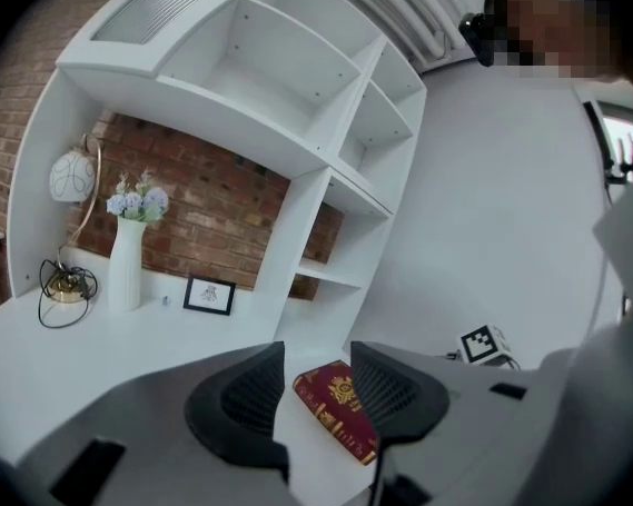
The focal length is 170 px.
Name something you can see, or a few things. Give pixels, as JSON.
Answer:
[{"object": "book", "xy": [338, 409]}]

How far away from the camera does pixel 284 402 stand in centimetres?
28.3

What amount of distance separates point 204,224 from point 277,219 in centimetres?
26.2

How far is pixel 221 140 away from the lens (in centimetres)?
39.2

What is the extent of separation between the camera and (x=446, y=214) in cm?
66.9

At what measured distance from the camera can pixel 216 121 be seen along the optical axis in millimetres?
296

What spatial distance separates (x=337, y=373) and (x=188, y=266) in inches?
23.32

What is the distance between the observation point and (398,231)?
0.858m

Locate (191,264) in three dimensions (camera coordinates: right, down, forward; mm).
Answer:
(-448, 37, 524)

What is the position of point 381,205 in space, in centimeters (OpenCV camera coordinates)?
(20.1, -15.1, 49.7)

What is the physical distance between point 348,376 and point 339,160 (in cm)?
53.5

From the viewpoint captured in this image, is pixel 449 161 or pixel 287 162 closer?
pixel 287 162

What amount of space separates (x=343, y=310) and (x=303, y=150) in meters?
0.511

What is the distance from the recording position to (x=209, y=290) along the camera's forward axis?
0.489m

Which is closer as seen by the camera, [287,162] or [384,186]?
[287,162]

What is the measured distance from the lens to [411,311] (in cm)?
69.1

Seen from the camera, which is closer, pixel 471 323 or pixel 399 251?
pixel 471 323

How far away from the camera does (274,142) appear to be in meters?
0.345
